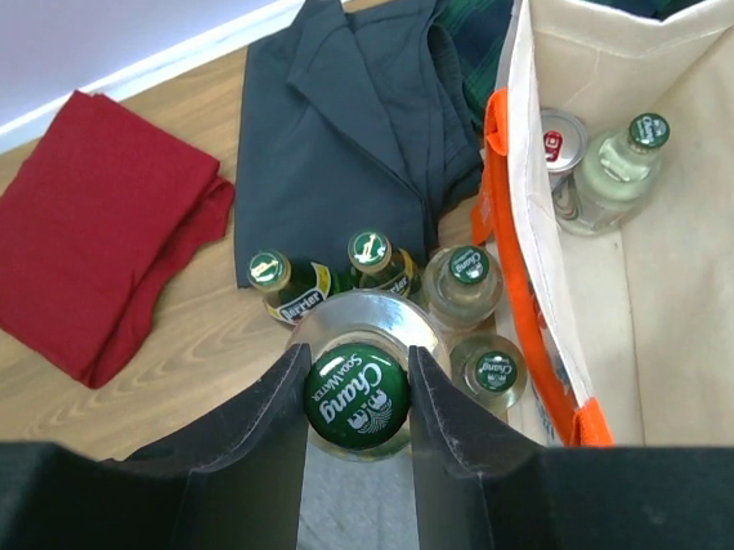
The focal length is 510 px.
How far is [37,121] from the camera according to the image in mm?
602

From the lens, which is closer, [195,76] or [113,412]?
[113,412]

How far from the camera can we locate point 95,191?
1.823ft

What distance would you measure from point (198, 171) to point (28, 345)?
254mm

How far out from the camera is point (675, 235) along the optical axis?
0.421m

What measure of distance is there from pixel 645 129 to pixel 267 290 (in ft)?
0.939

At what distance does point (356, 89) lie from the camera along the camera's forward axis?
51.3 centimetres

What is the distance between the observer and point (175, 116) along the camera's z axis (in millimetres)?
585

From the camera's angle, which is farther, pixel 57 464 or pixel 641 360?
pixel 641 360

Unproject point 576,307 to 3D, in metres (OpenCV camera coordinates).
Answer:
(0.207, 0.032, 0.491)

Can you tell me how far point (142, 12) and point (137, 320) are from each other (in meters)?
0.322

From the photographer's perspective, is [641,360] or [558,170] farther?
[641,360]

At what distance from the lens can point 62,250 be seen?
0.544 metres

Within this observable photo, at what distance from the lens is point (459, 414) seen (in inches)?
3.65

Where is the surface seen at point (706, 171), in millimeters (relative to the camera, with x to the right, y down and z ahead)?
(255, -77, 370)

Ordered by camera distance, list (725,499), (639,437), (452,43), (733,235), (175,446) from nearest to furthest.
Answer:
(725,499) < (175,446) < (733,235) < (639,437) < (452,43)

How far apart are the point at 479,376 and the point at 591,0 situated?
426mm

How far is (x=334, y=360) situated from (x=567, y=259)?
436 millimetres

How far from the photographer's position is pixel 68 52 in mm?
549

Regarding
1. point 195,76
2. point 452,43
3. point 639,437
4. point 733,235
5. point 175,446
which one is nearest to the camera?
point 175,446

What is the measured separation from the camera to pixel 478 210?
1.619ft

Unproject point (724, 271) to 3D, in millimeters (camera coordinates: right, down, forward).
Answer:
(269, -3, 368)

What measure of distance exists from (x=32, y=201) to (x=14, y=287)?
9.7 cm
